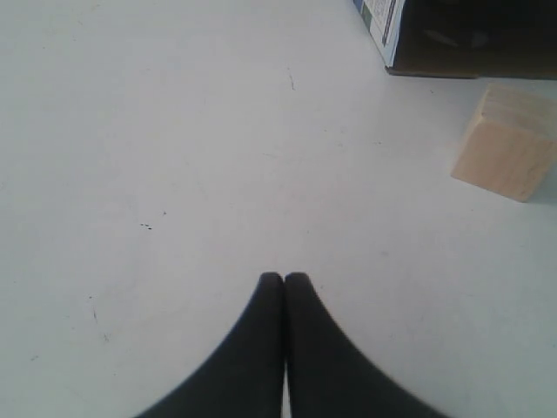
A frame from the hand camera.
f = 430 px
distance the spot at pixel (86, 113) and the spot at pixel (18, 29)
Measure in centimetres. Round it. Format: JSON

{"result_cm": 18}

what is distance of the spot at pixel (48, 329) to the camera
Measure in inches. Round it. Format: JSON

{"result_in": 9}

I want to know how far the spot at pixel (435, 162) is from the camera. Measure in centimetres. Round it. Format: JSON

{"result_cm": 37}

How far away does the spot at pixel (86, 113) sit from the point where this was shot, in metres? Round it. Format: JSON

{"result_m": 0.38}

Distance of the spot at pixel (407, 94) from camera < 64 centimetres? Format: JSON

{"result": true}

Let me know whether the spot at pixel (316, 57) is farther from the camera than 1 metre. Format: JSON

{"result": false}

